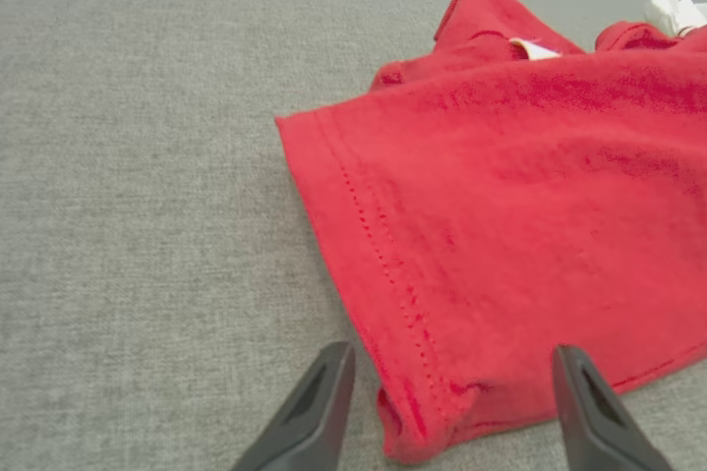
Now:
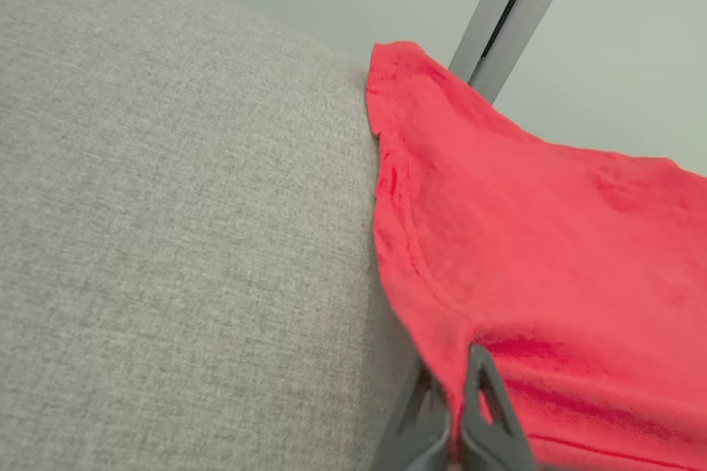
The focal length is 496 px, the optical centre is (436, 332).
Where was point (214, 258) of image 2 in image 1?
out of view
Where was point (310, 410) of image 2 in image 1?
[80, 420]
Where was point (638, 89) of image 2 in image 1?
out of view
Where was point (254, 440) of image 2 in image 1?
out of view
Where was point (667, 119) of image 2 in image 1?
out of view
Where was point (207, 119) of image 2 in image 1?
out of view
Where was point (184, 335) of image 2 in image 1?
out of view
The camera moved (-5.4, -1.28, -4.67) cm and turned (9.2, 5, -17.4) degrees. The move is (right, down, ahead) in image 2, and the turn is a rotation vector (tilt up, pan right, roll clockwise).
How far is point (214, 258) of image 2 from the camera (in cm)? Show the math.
Match in image 1: out of view, so can't triangulate
Depth by eye ≈ 15.9 cm
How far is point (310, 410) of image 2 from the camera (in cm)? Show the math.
Match in image 1: (80, 420)
Lens distortion: small
With the camera's turn undone = (80, 420) rotated by (-9.2, -5, 17.4) degrees = (-24, 383)
Shift in x = -24 - 310 = -334 px
Pixels from centre = -24 - 436 = -460 px
Depth = (focal length · move right - pixels from centre · move ahead) / shift = (496 · (-5.4) - (-460) · (-4.67)) / (-334) = (-2678.4 - 2148.2) / (-334) = -4826.6 / (-334) = 14.5 cm
